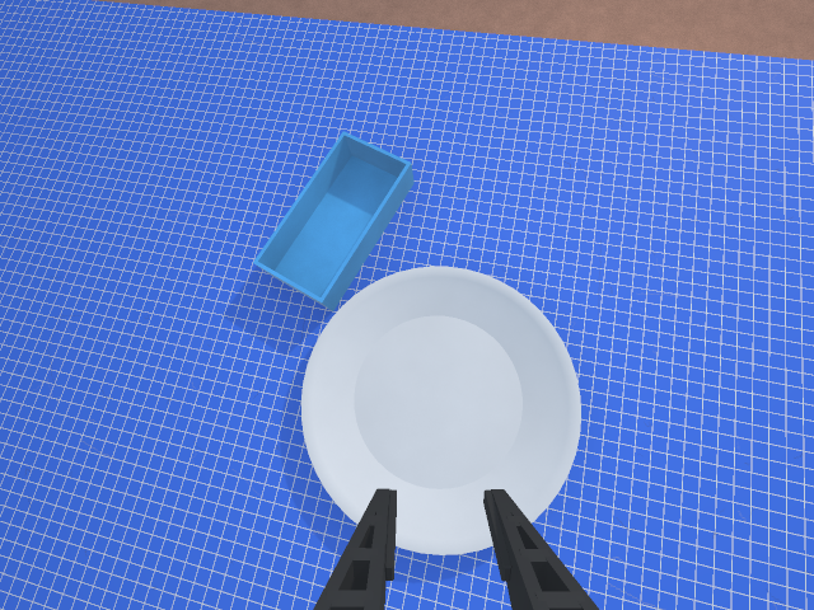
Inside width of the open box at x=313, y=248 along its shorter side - 5.2 centimeters
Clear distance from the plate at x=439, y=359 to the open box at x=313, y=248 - 0.8 centimeters
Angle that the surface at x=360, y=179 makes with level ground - 0 degrees
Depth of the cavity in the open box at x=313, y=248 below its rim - 2.3 centimeters
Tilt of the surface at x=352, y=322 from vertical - 65 degrees
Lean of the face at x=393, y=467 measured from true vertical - 89 degrees
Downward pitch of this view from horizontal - 76 degrees
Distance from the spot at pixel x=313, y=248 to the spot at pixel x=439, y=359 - 12.1 centimeters
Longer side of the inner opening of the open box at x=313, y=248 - 10.8 centimeters
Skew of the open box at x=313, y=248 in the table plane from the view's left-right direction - 60 degrees
